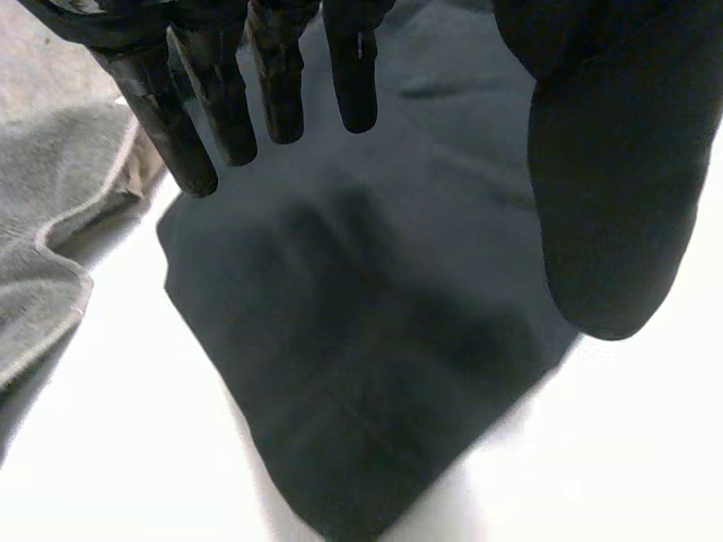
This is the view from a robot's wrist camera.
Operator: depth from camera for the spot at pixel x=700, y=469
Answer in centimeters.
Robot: 18.1 centimeters.
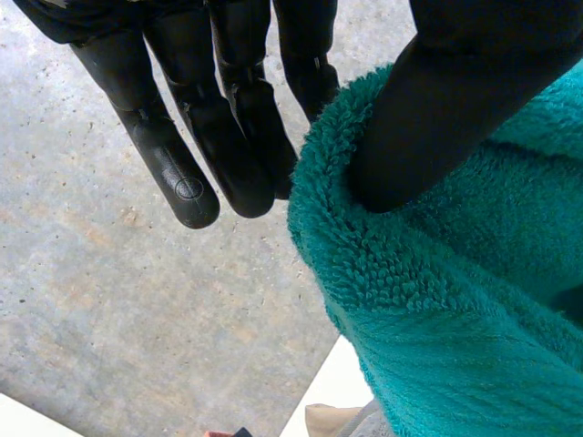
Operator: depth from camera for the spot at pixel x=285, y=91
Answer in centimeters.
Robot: 63.1 centimeters.
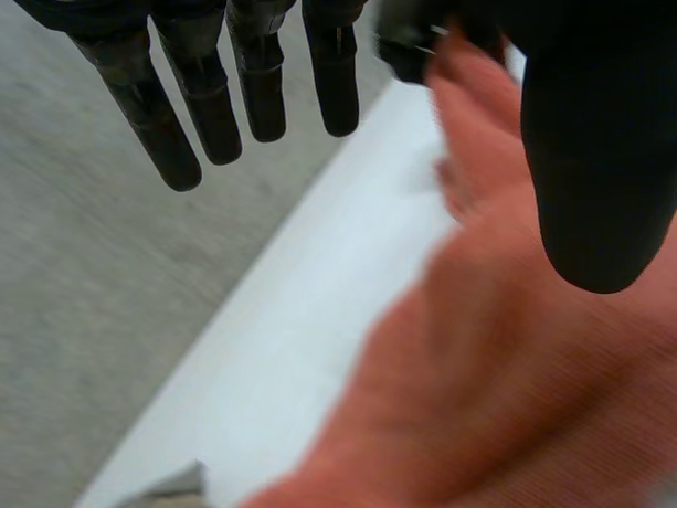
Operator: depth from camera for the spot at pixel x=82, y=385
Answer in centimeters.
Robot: 63.3 centimeters.
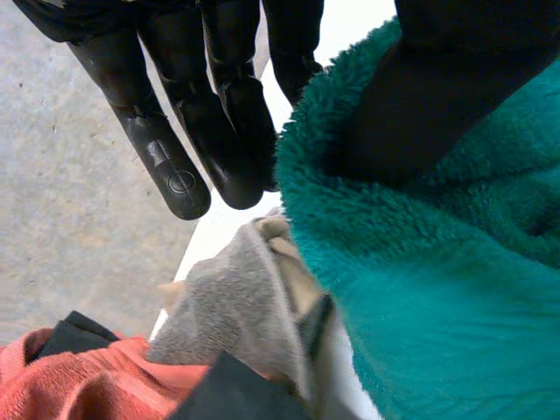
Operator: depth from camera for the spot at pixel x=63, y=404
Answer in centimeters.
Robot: 21.2 centimeters.
